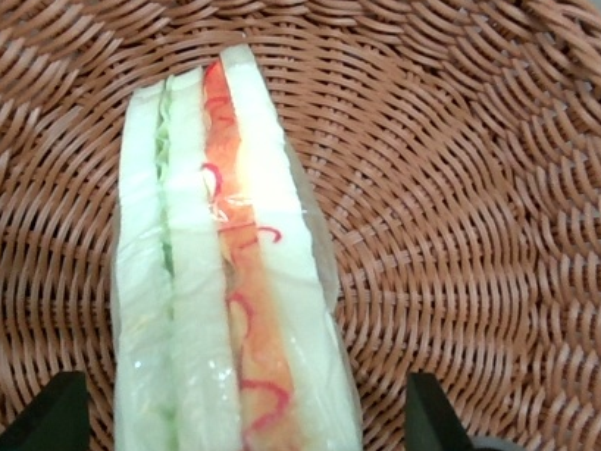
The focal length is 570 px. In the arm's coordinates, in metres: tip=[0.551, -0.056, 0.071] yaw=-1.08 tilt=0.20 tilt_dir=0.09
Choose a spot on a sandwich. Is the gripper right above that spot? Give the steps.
Sandwich: pixel (224, 285)
Where the gripper would land: (251, 386)
Error right in the picture ≈ -0.006 m
Error up in the picture ≈ 0.033 m
Picture right, in the arm's axes = (cos(yaw), sin(yaw)) = (cos(-1.08), sin(-1.08)) = (0.471, -0.882)
Picture up, in the arm's axes = (-sin(yaw), cos(yaw)) = (0.882, 0.471)
Move = error right × picture right + error up × picture up = -0.006 × (0.471, -0.882) + 0.033 × (0.882, 0.471) = (0.026, 0.021) m
Target = tip + move = (0.551, -0.056) + (0.026, 0.021) = (0.577, -0.035) m
Distance to move = √(0.026² + 0.021²) = 0.033 m
Lined up (within 0.02 m)? 0.033 ≥ 0.02, so no
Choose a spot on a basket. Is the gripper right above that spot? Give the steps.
Basket: pixel (525, 138)
Where the gripper would land: (251, 386)
Error right in the picture ≈ 0.105 m
Error up in the picture ≈ 0.076 m
Picture right, in the arm's axes = (cos(yaw), sin(yaw)) = (cos(-1.08), sin(-1.08)) = (0.471, -0.882)
Picture up, in the arm's axes = (-sin(yaw), cos(yaw)) = (0.882, 0.471)
Move = error right × picture right + error up × picture up = 0.105 × (0.471, -0.882) + 0.076 × (0.882, 0.471) = (0.116, -0.057) m
Target = tip + move = (0.551, -0.056) + (0.116, -0.057) = (0.667, -0.113) m
Distance to move = √(0.116² + (-0.057)²) = 0.129 m
Lined up (within 0.02 m)? 0.129 ≥ 0.02, so no
